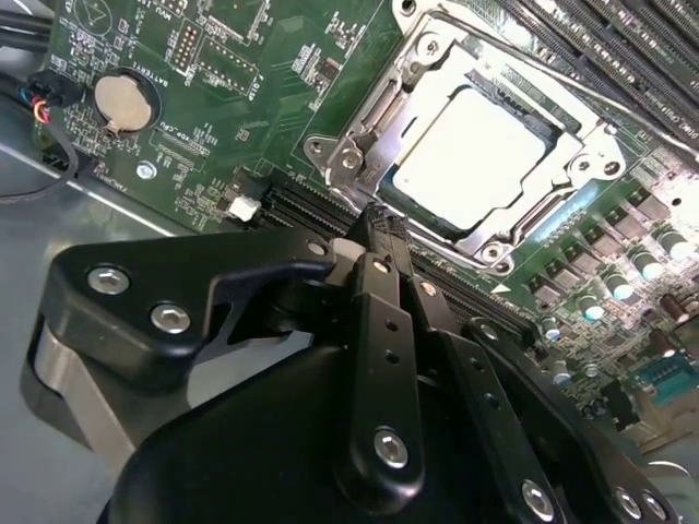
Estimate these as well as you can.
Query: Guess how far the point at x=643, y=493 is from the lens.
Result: around 3.2 inches
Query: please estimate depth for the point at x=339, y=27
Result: around 5.4 inches
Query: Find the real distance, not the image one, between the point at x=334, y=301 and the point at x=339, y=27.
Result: around 3.5 inches
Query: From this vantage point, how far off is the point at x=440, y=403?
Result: around 3.5 inches
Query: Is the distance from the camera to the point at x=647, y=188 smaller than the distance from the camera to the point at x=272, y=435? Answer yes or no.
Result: no
